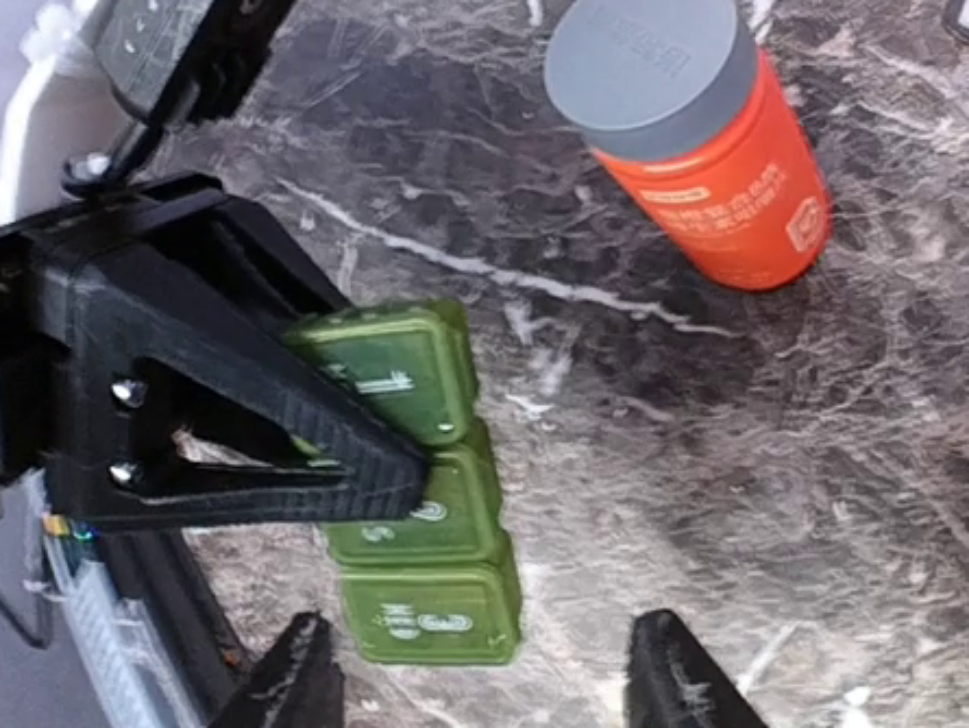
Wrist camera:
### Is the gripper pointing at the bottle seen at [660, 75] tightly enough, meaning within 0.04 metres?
no

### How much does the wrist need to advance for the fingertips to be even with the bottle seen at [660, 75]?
0.103 metres

